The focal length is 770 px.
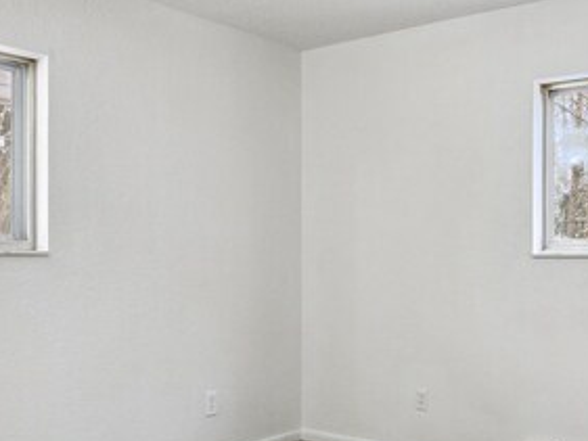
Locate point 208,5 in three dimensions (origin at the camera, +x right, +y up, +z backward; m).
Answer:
(-0.42, 1.08, -3.95)

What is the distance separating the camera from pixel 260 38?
4.48 meters

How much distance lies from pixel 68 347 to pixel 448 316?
1.91 meters

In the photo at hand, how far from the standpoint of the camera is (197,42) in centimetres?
412

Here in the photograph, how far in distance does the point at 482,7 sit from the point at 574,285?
1.47m

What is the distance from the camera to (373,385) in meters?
4.31

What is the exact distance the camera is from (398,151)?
428 centimetres

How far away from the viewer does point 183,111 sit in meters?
4.04

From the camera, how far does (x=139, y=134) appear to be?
151 inches

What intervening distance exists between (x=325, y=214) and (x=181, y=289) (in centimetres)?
106

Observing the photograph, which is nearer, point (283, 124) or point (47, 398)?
point (47, 398)

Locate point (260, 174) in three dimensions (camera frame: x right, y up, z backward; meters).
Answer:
(-0.19, 0.26, -4.46)

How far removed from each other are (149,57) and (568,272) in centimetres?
230

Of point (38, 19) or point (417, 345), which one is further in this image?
point (417, 345)

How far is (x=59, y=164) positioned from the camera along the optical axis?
3506 mm

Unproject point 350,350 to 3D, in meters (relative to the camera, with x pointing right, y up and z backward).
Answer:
(0.33, -0.76, -4.43)

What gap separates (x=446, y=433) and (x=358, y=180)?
1.50 meters

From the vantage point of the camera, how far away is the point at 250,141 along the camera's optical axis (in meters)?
4.40

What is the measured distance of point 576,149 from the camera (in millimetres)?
3735

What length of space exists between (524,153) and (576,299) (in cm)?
77
